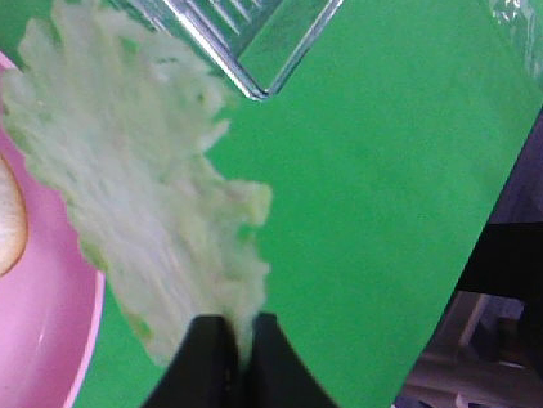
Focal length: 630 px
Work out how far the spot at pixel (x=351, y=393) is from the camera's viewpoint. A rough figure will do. Approximately 377 mm.
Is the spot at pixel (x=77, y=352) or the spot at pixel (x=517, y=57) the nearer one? The spot at pixel (x=77, y=352), I think.
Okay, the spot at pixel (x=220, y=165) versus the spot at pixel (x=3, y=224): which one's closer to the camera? The spot at pixel (x=3, y=224) is closer to the camera.
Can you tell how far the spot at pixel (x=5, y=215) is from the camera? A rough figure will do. I'd say 228 mm.
